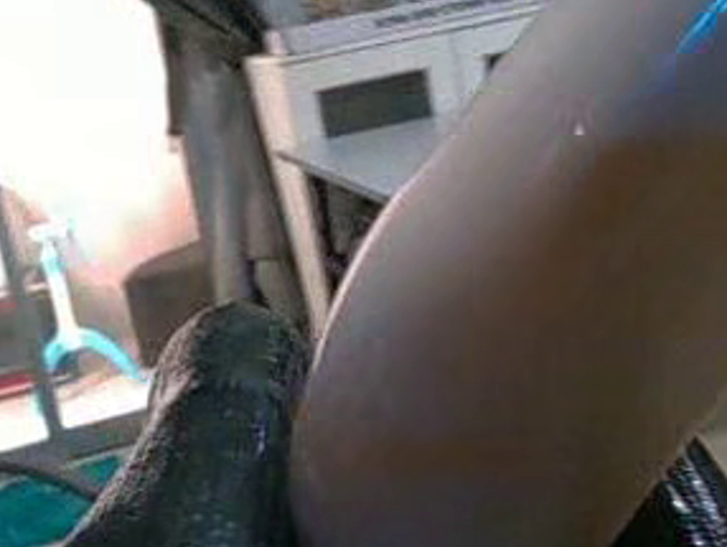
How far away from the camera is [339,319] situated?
0.209 feet

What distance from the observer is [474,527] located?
0.06m

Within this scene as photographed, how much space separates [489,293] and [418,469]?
1.1cm

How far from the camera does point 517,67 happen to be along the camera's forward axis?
0.06 meters

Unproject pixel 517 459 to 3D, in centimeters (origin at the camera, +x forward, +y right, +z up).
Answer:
(5.8, 0.9, -1.0)

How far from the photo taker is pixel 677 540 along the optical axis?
0.06 m

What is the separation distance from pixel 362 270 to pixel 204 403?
17 millimetres

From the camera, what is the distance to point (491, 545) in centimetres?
6.1

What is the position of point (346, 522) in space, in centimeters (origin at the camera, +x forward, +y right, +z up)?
(6.3, -0.1, -1.5)

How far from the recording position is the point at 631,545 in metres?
0.06

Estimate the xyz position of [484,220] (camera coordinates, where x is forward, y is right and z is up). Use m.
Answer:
(0.057, 0.007, 0.003)

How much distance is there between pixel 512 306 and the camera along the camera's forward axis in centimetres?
5.6

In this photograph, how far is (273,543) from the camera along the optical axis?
0.06 meters

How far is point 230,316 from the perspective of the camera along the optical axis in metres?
0.09
